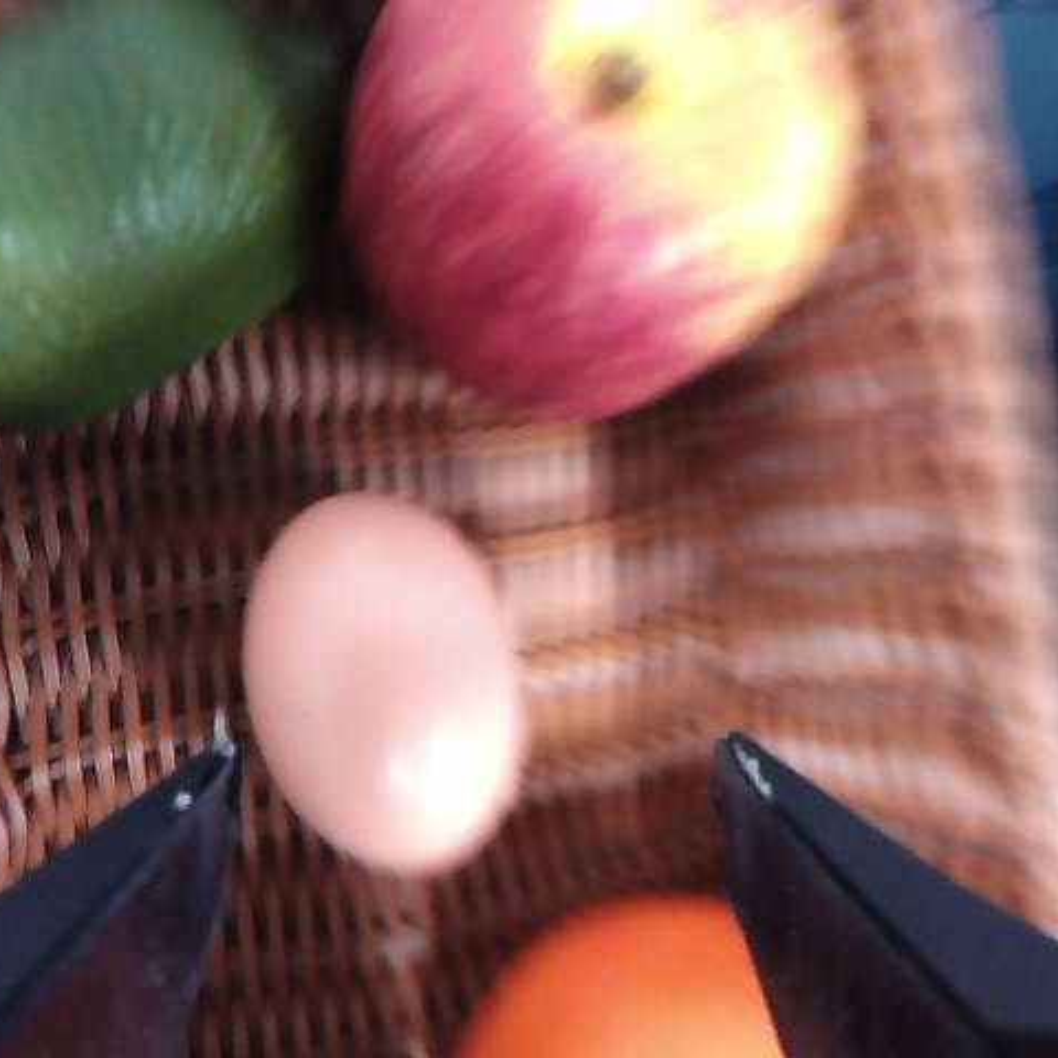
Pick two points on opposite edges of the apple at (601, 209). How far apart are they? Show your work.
Physical size ~ 7.1 cm
Edges: (342, 209), (847, 209)
Apparent size = 847 - 342 = 505 px
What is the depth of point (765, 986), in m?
0.110
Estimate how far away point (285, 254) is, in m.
0.149
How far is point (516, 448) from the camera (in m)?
0.189
